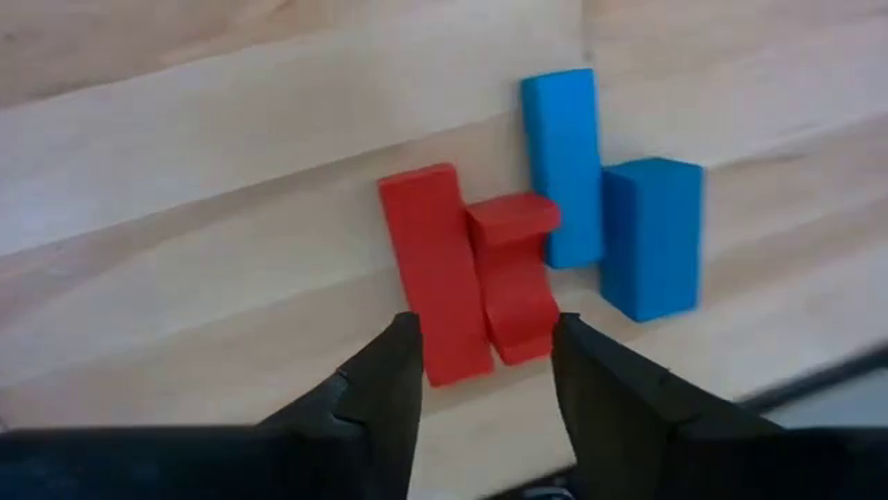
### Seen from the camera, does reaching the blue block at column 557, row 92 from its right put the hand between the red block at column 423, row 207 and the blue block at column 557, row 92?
No.

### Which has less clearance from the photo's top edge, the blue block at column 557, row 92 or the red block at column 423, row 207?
The blue block.

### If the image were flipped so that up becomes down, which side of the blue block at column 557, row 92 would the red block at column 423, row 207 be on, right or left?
Left.

